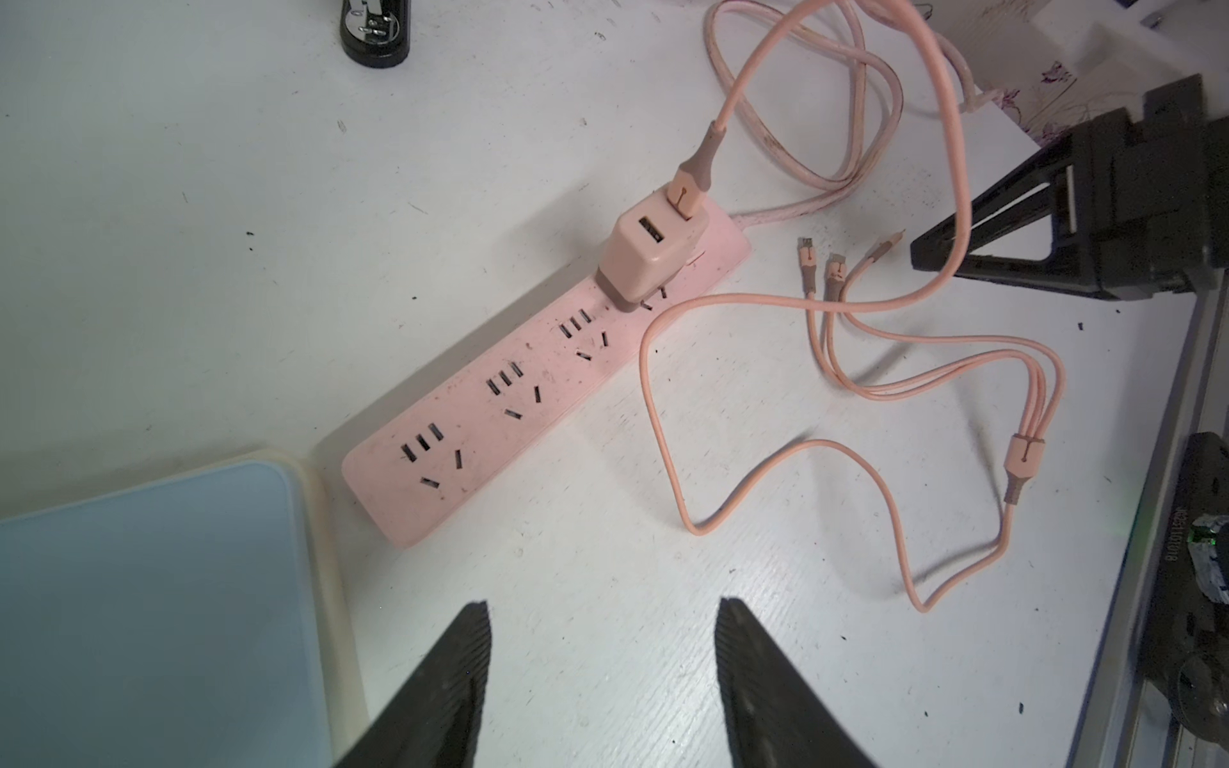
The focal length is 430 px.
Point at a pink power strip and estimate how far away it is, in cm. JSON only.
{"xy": [532, 379], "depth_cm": 19.6}
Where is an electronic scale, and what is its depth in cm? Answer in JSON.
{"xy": [154, 598], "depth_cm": 13.9}
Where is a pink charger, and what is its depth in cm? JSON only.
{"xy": [654, 255], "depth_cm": 17.6}
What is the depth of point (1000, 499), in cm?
27.4
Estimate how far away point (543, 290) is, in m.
0.240
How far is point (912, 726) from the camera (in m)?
0.220
